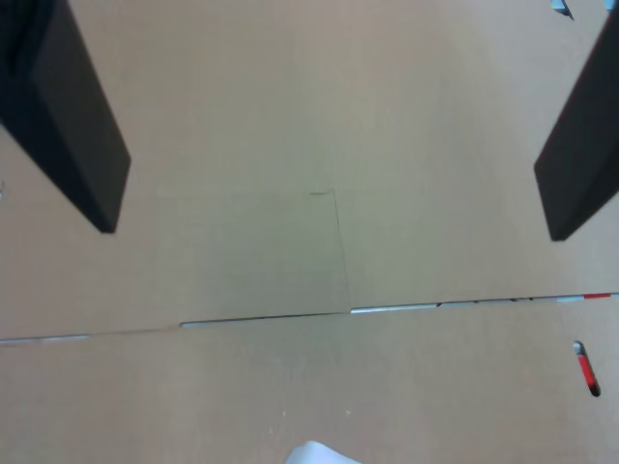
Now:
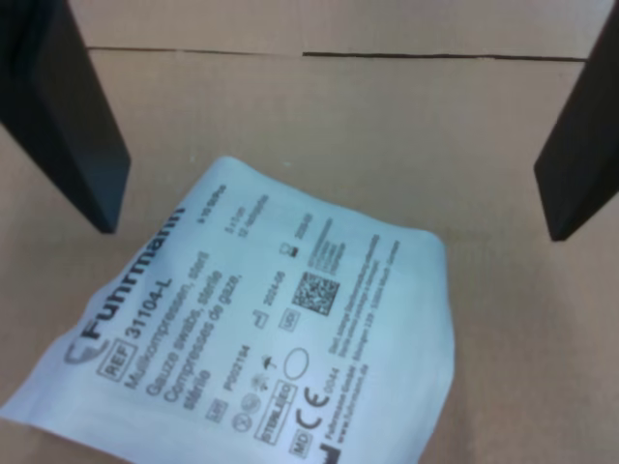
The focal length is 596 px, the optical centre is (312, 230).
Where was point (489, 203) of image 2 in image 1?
[483, 438]
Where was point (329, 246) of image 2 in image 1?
out of view
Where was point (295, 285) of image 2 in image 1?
out of view
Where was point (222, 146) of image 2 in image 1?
[301, 403]
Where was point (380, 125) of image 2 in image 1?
[406, 374]
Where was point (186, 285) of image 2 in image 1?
out of view
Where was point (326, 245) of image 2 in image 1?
out of view
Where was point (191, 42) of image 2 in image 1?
[272, 312]
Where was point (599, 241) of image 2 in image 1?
out of view
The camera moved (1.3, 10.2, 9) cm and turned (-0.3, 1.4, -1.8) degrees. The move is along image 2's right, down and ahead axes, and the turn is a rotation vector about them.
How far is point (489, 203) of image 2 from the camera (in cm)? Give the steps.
In image 1: (483, 438)
Lens distortion: small
Without the rotation = (483, 438) rotated by (0.3, -1.4, 1.8) degrees = (461, 438)
Parallax in y = 438 - 203 = 235 px
Pixels from centre = 438 - 230 = 208 px
Depth = (focal length * move down - pixels from centre * move ahead) / parallax = (596 * 10.2 - 208 * 9) / 235 = (6079.2 - 1872) / 235 = 4207.2 / 235 = 17.9 cm
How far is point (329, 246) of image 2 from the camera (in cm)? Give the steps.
In image 1: out of view, so can't triangulate
Estimated depth ≈ 13.5 cm
